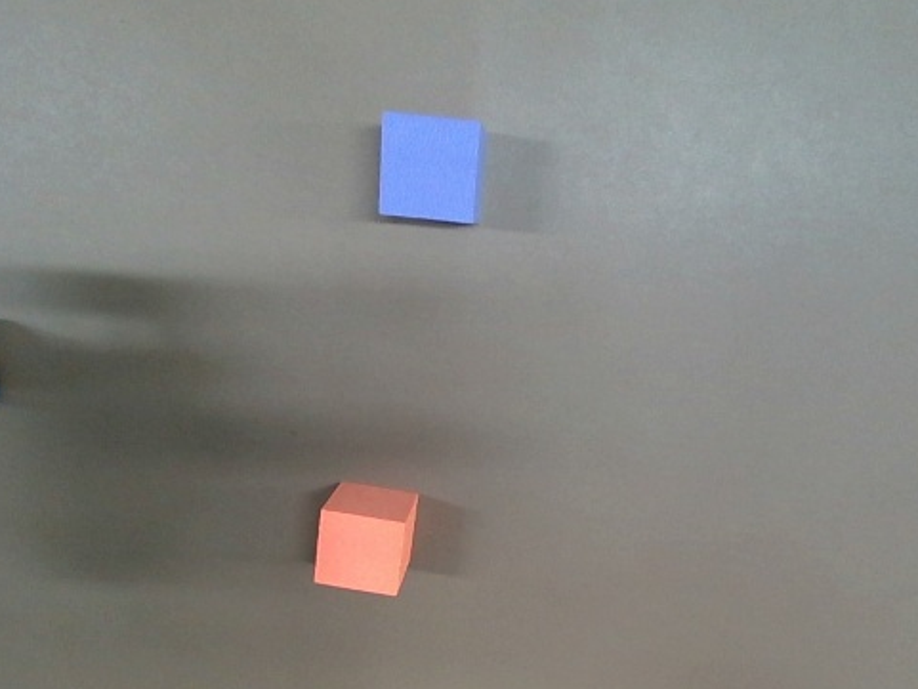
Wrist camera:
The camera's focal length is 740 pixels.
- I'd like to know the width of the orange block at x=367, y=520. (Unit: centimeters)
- 6.5 cm
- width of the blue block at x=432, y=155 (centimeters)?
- 6.1 cm
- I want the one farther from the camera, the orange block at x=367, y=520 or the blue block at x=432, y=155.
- The orange block
